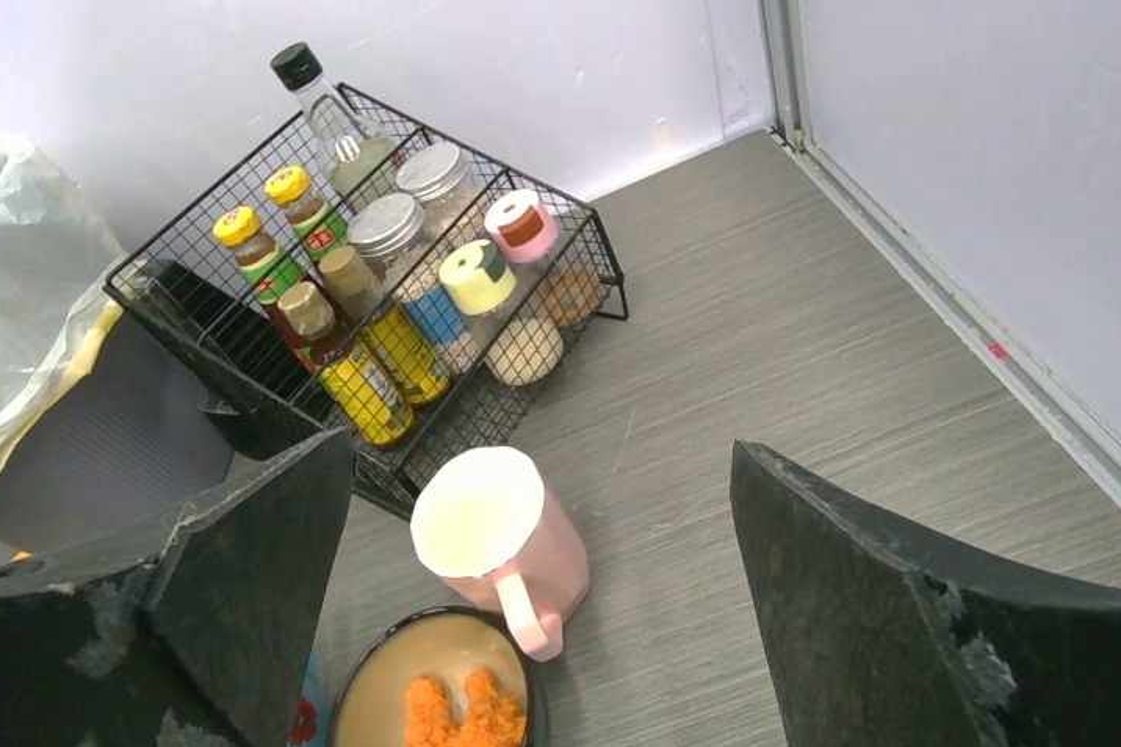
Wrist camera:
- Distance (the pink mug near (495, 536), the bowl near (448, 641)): 9 cm
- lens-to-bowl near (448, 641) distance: 41 cm
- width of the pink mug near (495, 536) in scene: 7 cm
